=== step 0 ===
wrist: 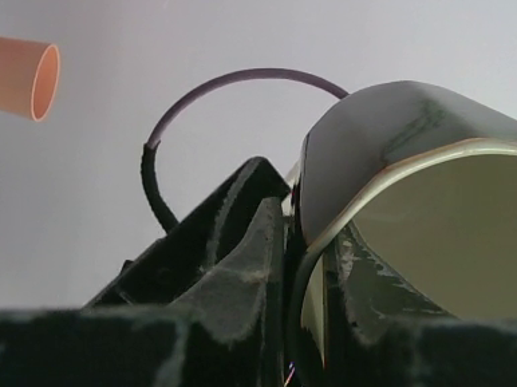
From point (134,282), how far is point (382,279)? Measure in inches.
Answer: Around 5.2 inches.
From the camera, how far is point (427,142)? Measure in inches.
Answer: Around 4.2 inches.
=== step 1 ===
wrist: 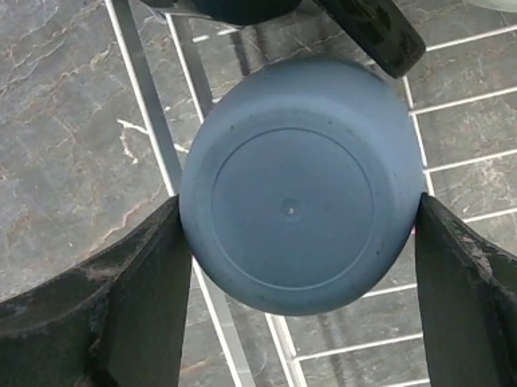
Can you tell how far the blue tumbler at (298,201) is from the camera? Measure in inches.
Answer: Around 4.6 inches.
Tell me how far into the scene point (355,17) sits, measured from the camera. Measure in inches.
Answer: Around 5.5 inches.
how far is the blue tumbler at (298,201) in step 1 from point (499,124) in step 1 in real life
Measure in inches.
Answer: Around 7.2 inches.
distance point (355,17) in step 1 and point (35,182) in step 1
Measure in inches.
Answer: Around 8.8 inches.
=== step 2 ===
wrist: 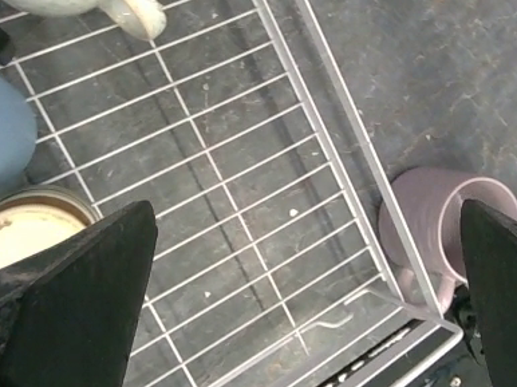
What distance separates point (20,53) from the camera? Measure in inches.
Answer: Around 15.1 inches.
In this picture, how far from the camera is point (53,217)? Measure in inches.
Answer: Around 11.0 inches.
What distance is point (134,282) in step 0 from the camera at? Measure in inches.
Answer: Around 8.0 inches.
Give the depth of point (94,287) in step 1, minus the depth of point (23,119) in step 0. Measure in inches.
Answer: -26.6 inches.
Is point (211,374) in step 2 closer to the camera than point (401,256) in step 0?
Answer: Nope.
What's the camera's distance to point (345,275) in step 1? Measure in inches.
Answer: Around 4.7 inches.
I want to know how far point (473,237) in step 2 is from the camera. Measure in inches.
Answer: Around 5.2 inches.
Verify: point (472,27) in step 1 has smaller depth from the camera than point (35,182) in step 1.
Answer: Yep.
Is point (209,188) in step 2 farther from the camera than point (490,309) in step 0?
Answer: Yep.
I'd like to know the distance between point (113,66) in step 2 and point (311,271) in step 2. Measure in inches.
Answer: Around 9.3 inches.
